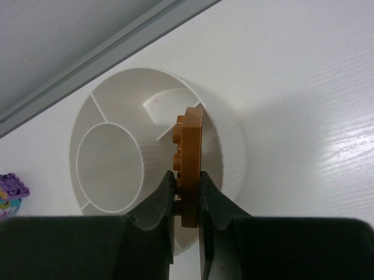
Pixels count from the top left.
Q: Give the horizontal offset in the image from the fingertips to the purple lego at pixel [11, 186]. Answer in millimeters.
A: left 301
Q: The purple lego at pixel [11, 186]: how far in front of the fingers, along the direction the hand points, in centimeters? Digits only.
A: 12.2
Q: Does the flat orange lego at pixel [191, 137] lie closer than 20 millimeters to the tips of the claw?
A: no
